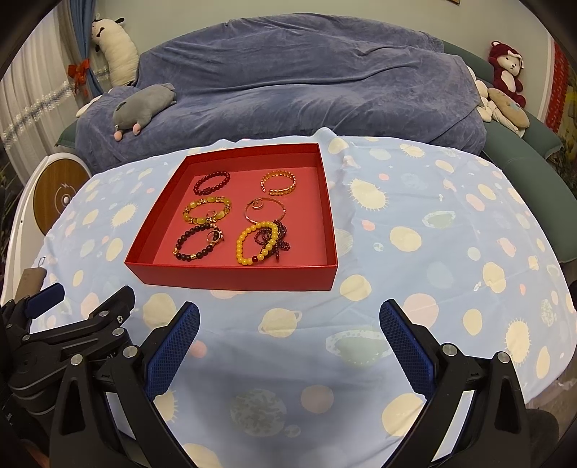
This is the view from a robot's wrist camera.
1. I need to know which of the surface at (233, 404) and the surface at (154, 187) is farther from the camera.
The surface at (154, 187).
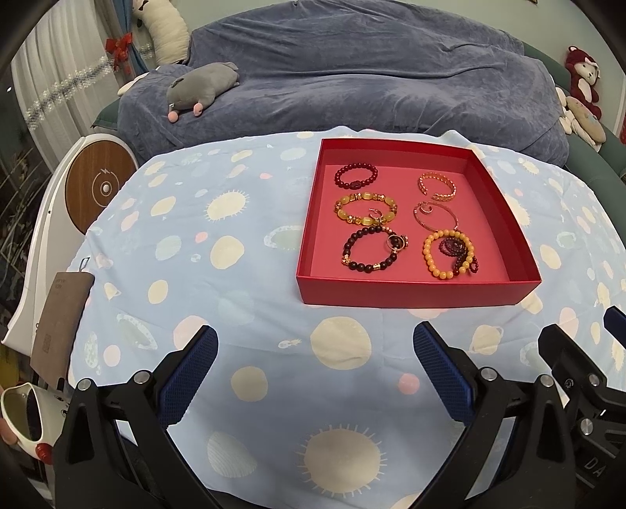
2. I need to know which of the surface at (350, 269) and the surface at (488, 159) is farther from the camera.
The surface at (488, 159).
